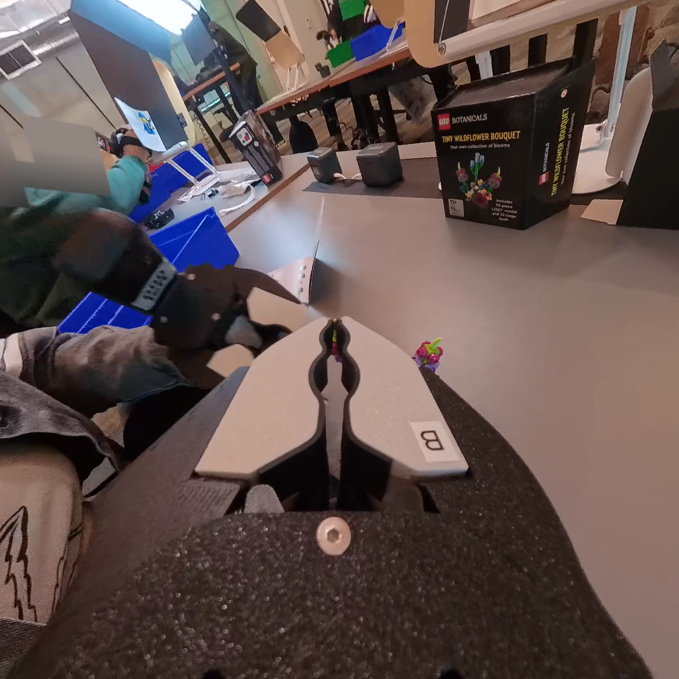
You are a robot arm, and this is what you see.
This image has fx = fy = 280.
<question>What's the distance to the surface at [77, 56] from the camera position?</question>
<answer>437.8cm.</answer>
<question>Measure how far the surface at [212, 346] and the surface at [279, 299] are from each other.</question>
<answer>6.5cm.</answer>
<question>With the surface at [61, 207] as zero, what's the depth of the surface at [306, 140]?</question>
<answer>230.9cm.</answer>
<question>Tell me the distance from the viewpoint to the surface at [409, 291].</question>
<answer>34.3cm.</answer>
